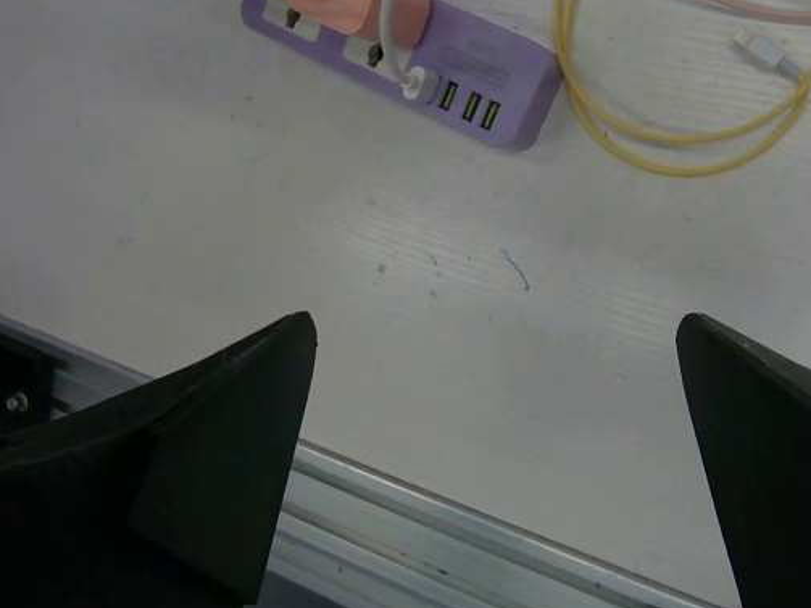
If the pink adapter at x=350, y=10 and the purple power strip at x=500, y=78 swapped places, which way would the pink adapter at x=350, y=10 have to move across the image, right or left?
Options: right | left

right

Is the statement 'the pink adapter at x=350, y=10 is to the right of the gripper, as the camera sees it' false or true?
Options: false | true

false

